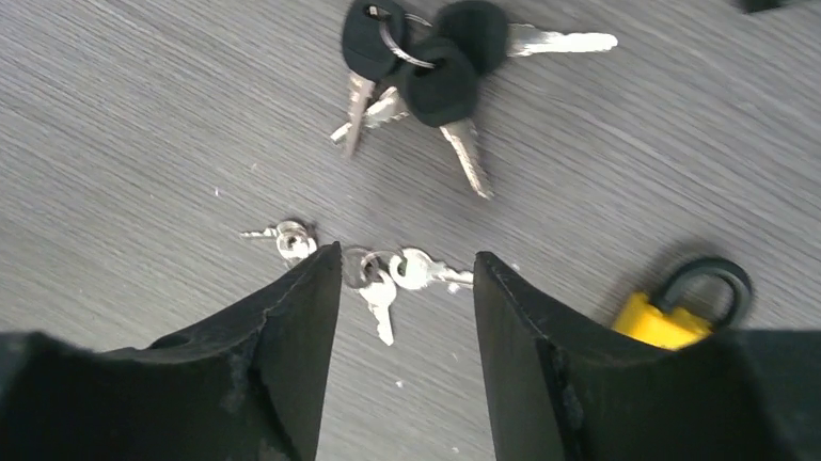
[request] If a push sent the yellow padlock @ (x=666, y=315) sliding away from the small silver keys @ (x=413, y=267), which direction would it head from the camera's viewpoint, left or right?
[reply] Right
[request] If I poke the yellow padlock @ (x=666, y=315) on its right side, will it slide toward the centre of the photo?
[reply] Yes
